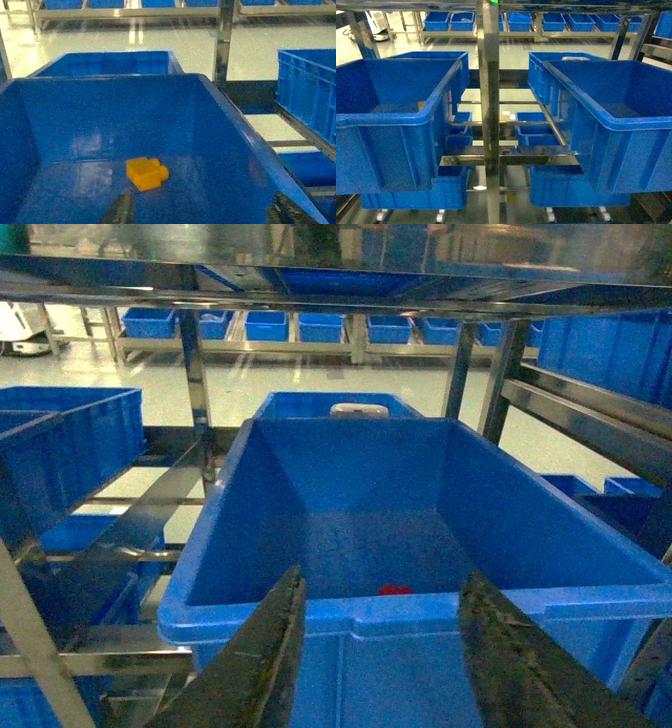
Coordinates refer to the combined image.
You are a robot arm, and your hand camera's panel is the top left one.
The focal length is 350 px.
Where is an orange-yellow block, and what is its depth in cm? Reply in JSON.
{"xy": [146, 171], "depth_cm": 58.7}
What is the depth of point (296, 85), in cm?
95.3
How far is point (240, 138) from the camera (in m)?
0.384
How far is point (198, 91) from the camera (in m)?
0.619
